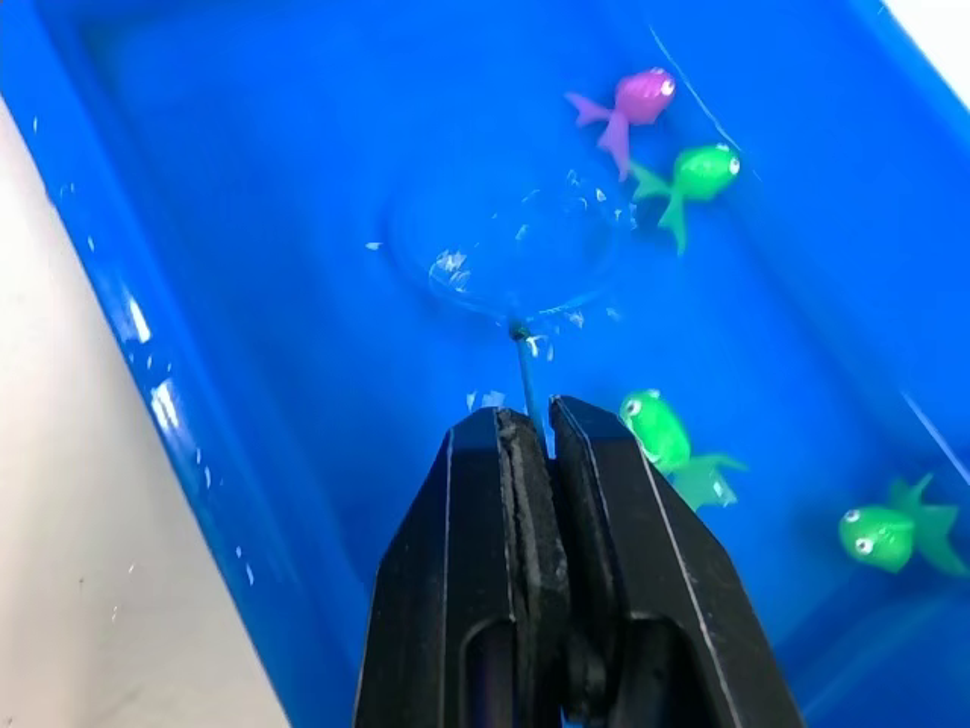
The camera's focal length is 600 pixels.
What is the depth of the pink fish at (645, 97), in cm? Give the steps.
True size ≈ 2.5 cm
Endpoints: (607, 127), (671, 77)
Size in the image = sqrt((671 - 607)^2 + (127 - 77)^2) = 81 px
Distance = focal length * true size / size in the image = 600 * 2.5 / 81 = 18.5 cm
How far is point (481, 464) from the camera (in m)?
0.07
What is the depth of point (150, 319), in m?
0.10
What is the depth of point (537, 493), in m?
0.07
